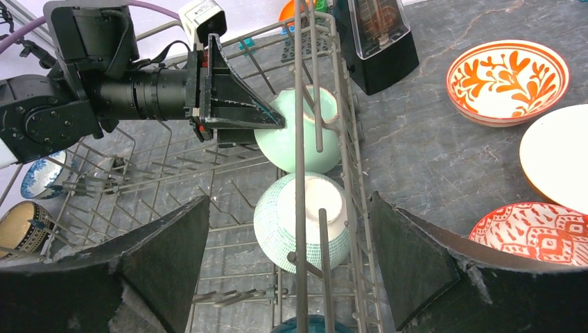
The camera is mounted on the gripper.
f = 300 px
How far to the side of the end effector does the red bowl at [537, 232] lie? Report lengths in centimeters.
With respect to the gripper tips, the lateral displacement of the red bowl at [537, 232] is 23.5 cm right.
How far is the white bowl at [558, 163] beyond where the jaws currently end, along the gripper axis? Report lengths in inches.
Measured along the approach axis, the fingertips are short of the white bowl at [558, 163] by 3.9 in.
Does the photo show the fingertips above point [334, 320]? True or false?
True.
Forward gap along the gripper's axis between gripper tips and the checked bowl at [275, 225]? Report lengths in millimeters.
Along the tool axis, the checked bowl at [275, 225] sits beyond the tool tip by 58 mm.
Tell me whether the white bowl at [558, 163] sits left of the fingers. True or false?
false
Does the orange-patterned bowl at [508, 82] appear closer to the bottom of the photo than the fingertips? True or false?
False.
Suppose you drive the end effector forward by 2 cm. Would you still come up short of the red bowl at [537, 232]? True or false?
true
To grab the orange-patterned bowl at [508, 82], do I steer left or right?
To reach the orange-patterned bowl at [508, 82], the hand has to go right.
